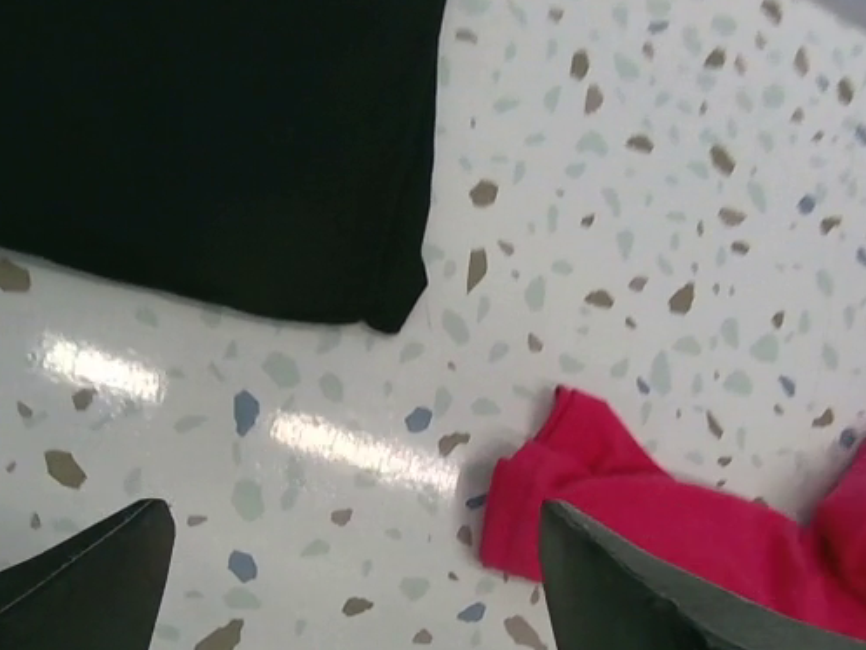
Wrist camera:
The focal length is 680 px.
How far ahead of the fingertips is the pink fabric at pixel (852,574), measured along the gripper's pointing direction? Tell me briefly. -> 98 millimeters ahead.
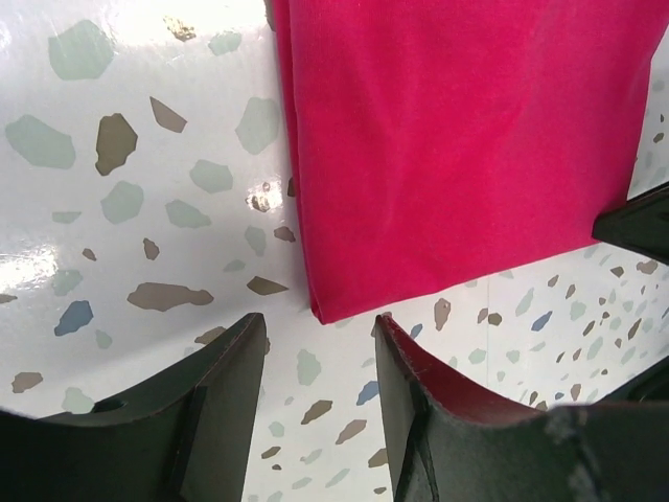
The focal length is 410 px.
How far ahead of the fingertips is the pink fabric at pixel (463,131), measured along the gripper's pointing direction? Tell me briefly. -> 82 millimeters ahead.
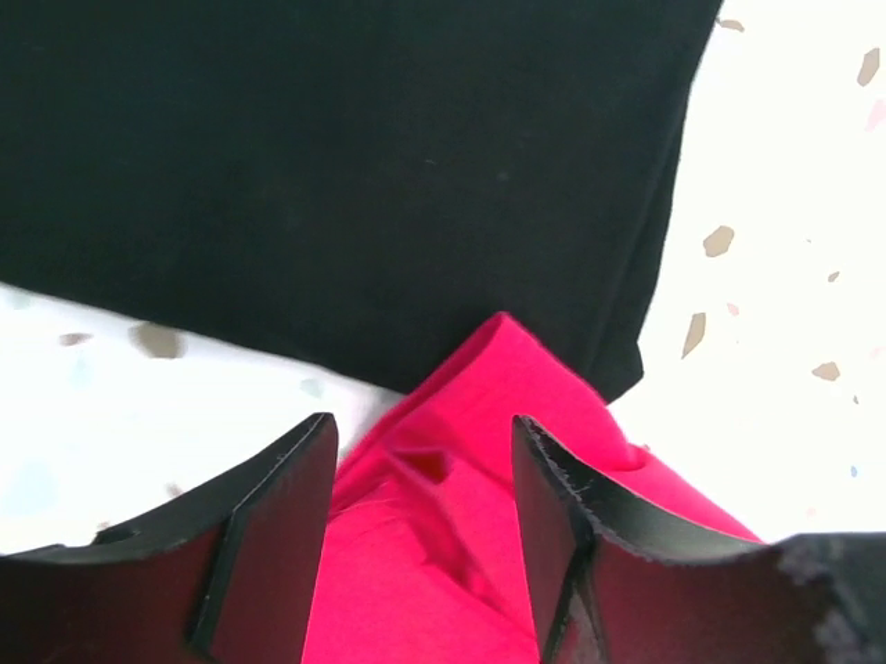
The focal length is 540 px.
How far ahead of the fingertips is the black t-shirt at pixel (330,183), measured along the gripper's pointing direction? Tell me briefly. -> 97 millimeters ahead.
